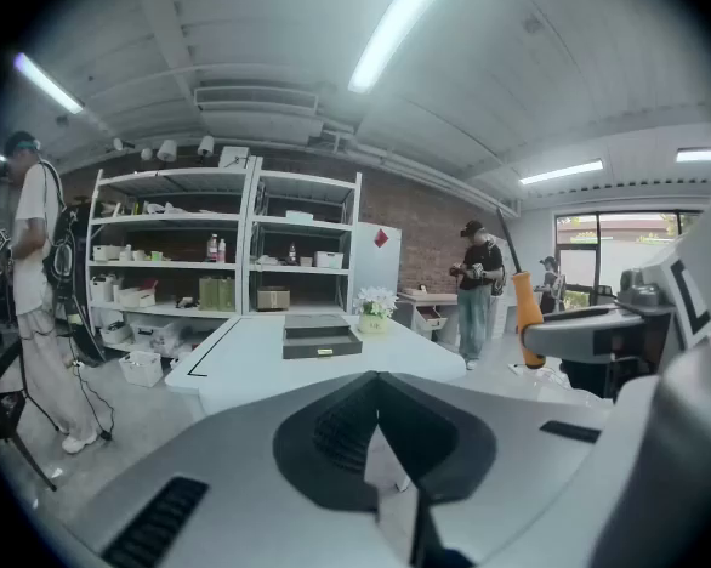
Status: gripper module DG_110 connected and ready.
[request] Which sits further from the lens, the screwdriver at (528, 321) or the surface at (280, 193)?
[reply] surface at (280, 193)
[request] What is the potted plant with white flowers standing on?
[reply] The potted plant is standing on the white table.
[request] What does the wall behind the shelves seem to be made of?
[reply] The wall behind the shelves seems to be made of brick.
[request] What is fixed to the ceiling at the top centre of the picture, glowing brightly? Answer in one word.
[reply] Light
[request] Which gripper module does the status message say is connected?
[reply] The status message says gripper module DG_110 is connected.
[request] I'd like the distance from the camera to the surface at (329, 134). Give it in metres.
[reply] 1.87
